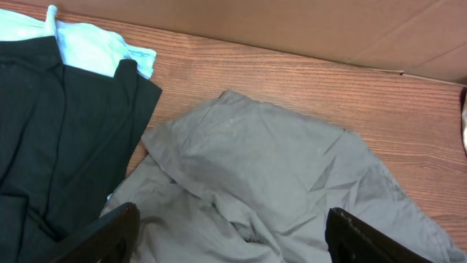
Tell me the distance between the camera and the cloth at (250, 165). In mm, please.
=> Approximately 372 mm.
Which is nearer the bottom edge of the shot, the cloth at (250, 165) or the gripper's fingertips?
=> The gripper's fingertips.
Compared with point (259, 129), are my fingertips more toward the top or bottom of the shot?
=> Bottom.
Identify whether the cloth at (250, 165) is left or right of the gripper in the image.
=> Right.
